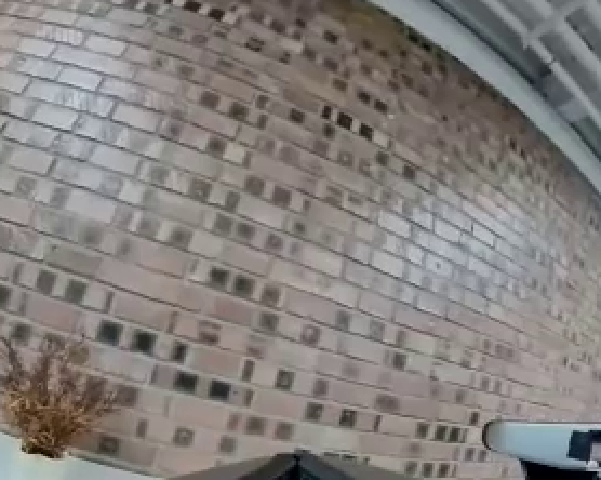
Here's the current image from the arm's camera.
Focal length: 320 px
Prompt: Along the viewing direction, how far away is the spot at pixel x=444, y=225? (in cm) Roughly is fine. Write numbers in words.
Response: Ninety-nine centimetres

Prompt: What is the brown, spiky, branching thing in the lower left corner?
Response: A dried plant

Prompt: How far does the spot at pixel x=489, y=362 lie from the point of view of this shot? (in cm) Roughly is fine. Write numbers in words.
Response: Ninety-five centimetres

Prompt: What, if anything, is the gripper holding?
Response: The gripper doesn't appear to be holding anything.

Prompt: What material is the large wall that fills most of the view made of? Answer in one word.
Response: Brick

Prompt: From the viewpoint of this shot, is the potted dried plant near x=50, y=407 under 20 centimetres away? Write 1 for yes and 0 for no.
Response: 0

